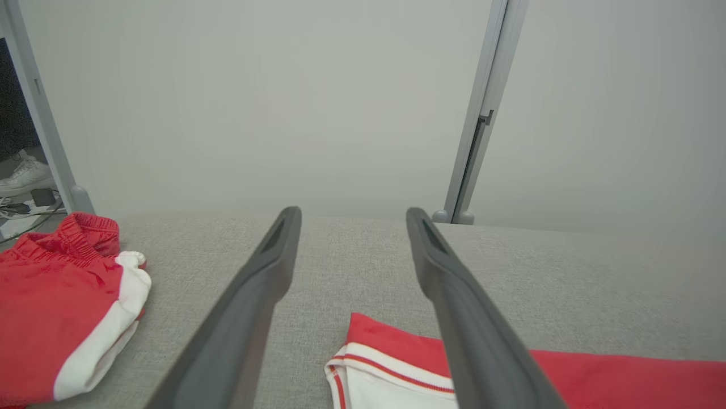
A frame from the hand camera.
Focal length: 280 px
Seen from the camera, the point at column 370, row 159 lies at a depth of 67cm.
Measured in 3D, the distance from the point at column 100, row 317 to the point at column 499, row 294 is 36cm.
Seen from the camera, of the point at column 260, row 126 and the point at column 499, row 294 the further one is the point at column 260, row 126.
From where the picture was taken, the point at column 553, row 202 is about 72cm away.
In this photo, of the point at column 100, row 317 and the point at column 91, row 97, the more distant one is the point at column 91, row 97.
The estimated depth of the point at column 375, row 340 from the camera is 22cm.
